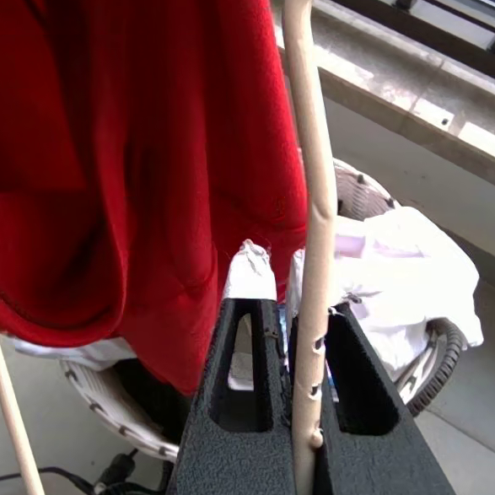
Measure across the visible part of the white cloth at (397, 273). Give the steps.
Physical span ~ 13.4 cm
Endpoints: (374, 216), (426, 344)
Apparent span = sqrt((426 - 374)**2 + (344 - 216)**2) = 138 px
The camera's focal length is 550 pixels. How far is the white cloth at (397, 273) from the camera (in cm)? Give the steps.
Distance from the camera = focal length * physical span / apparent span = 550 * 13.4 / 138 = 53.4 cm
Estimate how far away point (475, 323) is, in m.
0.50
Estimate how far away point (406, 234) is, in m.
0.53
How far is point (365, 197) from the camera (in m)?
0.59
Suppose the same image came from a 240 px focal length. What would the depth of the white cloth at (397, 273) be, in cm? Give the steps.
Distance from the camera = focal length * physical span / apparent span = 240 * 13.4 / 138 = 23.3 cm
